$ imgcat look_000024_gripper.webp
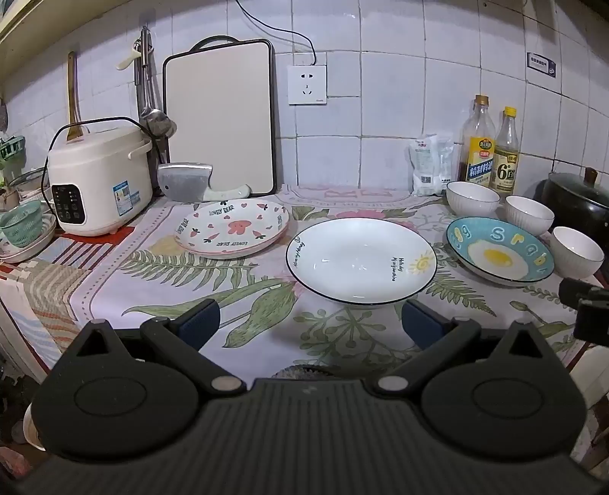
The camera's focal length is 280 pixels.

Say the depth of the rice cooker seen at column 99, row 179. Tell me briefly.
About 445 millimeters from the camera.

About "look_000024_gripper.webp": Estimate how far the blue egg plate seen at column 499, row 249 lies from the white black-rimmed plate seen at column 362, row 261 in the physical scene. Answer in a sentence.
They're about 252 millimeters apart.

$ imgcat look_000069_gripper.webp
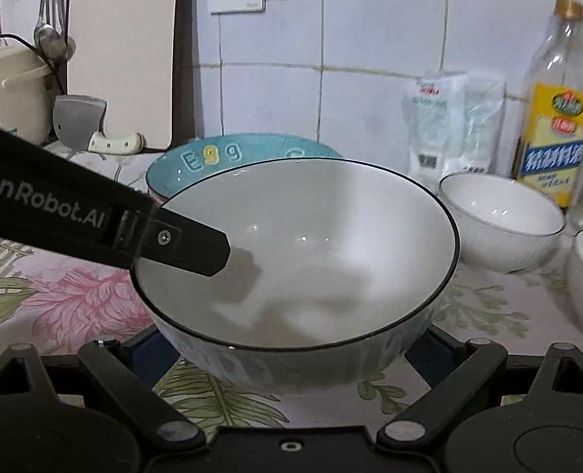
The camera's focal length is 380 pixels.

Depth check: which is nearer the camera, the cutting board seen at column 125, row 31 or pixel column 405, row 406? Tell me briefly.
Pixel column 405, row 406, by the look of it.

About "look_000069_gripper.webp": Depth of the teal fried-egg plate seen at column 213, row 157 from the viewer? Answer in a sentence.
It's 439 millimeters away.

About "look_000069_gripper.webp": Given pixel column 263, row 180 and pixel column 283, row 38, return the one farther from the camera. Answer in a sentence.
Pixel column 283, row 38 is the more distant one.

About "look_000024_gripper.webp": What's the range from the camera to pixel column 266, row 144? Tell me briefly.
Close to 605 millimeters.

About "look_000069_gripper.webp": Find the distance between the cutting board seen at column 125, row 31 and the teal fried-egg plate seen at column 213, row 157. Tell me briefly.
approx 284 millimeters

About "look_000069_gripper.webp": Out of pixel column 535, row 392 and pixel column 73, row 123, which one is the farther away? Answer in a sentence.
My answer is pixel column 73, row 123.

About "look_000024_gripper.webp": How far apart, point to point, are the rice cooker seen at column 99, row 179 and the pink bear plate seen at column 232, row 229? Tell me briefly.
approx 300 millimeters

